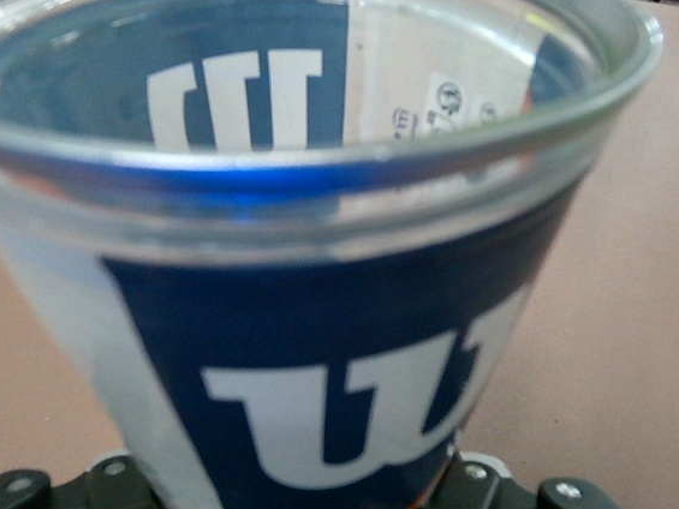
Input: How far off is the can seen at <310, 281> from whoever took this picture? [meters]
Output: 0.06
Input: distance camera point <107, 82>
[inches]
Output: 5
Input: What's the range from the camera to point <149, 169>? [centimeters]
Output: 10
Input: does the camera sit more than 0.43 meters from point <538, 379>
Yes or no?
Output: no
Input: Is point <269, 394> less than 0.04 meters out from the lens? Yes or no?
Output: no
